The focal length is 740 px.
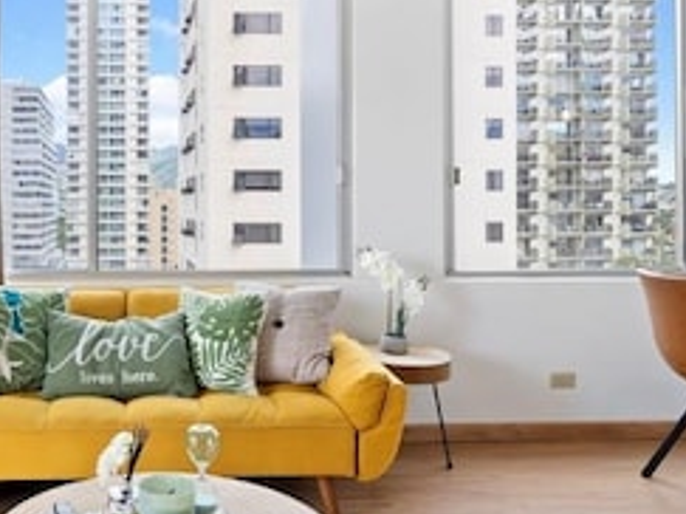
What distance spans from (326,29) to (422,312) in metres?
1.51

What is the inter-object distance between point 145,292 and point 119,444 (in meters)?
1.42

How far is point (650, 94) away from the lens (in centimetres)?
440

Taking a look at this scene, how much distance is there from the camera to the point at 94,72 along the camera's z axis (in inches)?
138

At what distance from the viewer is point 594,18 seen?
4.29 meters

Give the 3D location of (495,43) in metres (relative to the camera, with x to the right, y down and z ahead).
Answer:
(0.73, -1.12, 4.13)

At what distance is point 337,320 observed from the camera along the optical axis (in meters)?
3.80

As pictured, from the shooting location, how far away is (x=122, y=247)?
3.61 meters

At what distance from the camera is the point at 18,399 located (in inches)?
103

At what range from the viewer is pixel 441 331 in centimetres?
397

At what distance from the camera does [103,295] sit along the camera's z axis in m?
3.12

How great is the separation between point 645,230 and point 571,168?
1.66ft

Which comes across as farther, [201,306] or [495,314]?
[495,314]

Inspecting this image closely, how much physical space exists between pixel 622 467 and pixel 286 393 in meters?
1.68

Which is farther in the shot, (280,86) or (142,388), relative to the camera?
(280,86)

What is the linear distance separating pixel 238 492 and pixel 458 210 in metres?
2.39

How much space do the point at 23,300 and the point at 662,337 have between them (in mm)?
2673

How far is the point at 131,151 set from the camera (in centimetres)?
361

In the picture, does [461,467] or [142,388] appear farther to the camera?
[461,467]

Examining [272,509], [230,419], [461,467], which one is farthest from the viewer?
[461,467]

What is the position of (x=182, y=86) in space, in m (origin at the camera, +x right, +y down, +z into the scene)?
(-0.83, -0.87, 3.66)

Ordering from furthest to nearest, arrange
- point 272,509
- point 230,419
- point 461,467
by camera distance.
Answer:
1. point 461,467
2. point 230,419
3. point 272,509

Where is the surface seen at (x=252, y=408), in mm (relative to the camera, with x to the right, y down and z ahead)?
(-357, 554, 2777)
